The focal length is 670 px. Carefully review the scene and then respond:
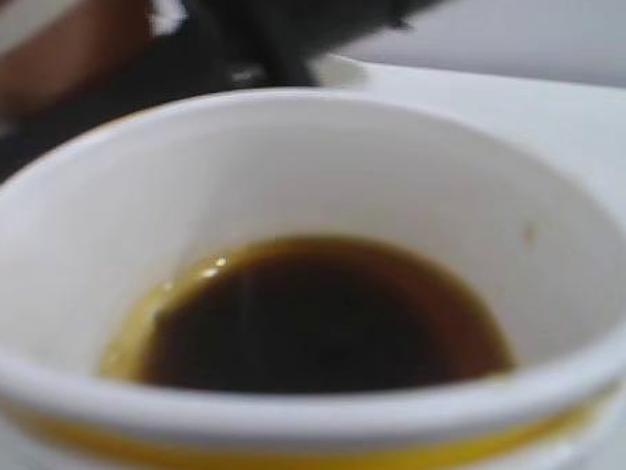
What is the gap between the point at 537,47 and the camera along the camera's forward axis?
0.689 m

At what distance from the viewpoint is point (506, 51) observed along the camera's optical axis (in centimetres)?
70.6

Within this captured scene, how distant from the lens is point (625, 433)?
0.253m

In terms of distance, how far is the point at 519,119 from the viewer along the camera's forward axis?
554 millimetres

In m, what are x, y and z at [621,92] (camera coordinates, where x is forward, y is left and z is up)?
(0.612, -0.270, 0.125)

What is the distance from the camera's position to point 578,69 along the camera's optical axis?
0.678 m

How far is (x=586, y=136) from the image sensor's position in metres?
0.520

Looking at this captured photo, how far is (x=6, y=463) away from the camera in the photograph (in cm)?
23.2

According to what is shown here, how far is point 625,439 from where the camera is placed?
0.251m

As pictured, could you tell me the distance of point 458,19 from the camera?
72.0 centimetres
